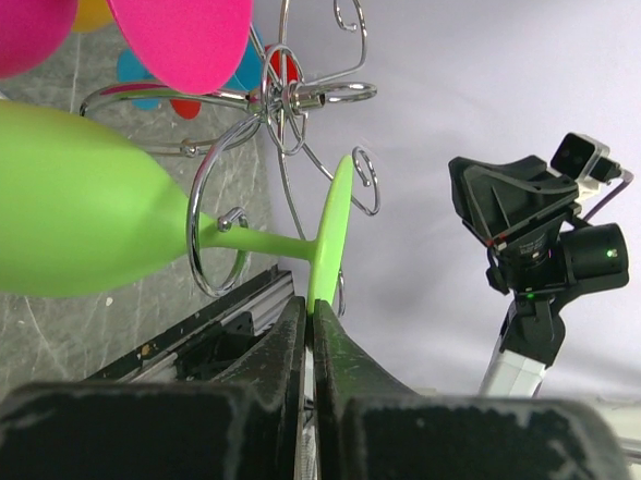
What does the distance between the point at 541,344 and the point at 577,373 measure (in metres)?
0.410

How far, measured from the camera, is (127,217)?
151mm

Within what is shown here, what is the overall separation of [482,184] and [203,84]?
1.063ft

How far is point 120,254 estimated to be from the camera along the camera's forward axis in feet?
0.500

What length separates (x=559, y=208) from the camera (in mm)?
421

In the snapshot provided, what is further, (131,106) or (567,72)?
(567,72)

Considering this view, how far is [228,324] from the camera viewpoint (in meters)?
0.716

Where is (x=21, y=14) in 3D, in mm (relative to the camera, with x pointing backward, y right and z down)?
(-153, -109, -82)

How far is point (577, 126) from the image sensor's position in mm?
691

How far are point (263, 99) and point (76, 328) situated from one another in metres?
0.378

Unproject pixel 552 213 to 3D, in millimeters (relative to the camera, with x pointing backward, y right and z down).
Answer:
(-423, 229, -26)

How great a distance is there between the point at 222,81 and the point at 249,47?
1.356 feet

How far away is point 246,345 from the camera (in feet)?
2.142

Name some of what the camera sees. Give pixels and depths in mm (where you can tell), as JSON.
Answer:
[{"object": "spiral hook", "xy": [224, 223], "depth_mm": 161}, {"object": "green wine glass", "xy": [64, 220]}]

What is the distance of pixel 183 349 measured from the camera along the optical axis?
2.025 ft

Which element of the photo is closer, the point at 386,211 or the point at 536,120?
the point at 536,120

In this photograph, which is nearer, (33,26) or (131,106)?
(33,26)

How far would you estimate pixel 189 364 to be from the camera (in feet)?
2.027
